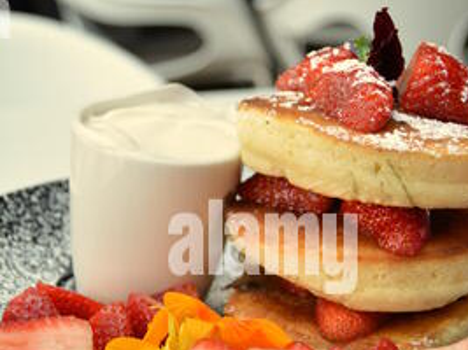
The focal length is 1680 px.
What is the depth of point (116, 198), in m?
0.629
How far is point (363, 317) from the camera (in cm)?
58.8
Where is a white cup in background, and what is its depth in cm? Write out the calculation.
Location: (146, 188)
Opposite edges: (99, 300), (188, 90)
Span in the image = sqrt((188 - 99)^2 + (300 - 90)^2) = 228 px
Physical span ≈ 8.7 cm
Depth = focal length * physical span / span in the image = 1680 * 8.7 / 228 = 64.1 cm
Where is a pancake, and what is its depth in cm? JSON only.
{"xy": [377, 270], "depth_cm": 58.1}
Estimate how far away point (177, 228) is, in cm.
63.8
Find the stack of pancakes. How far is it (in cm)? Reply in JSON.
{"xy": [384, 181], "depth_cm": 57.2}
